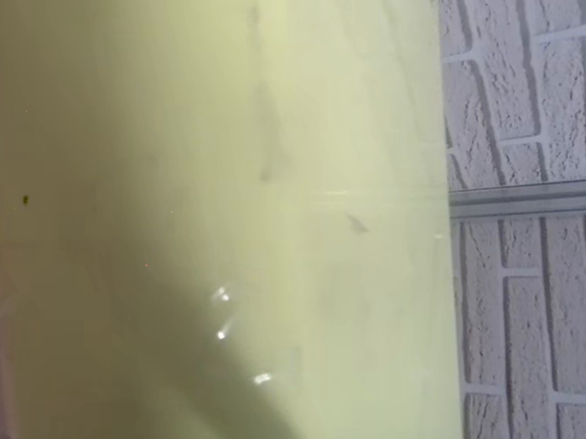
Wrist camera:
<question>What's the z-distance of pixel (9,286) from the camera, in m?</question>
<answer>Approximately 0.105 m.</answer>
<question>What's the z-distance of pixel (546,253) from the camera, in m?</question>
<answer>Approximately 0.839 m.</answer>
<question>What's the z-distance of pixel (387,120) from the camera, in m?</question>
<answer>Approximately 0.163 m.</answer>
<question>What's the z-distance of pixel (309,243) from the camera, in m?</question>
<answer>Approximately 0.107 m.</answer>
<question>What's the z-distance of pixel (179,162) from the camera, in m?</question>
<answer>Approximately 0.092 m.</answer>
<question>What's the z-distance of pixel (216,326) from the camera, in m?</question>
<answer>Approximately 0.097 m.</answer>
